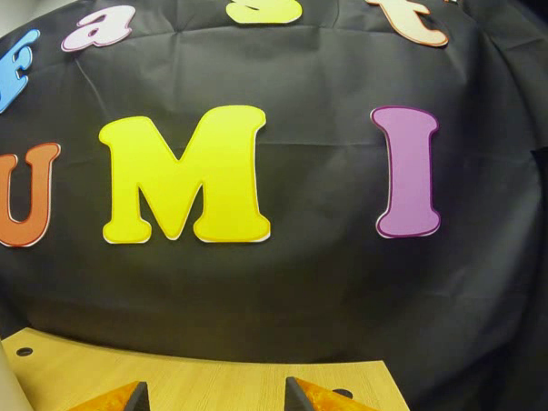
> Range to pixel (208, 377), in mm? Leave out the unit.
536
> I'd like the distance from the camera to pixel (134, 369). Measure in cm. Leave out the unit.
52.6
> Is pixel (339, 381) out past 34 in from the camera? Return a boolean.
false
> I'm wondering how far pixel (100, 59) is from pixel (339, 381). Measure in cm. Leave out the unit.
108.6
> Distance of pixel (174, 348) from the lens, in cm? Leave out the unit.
60.3
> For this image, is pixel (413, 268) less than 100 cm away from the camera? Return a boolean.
true
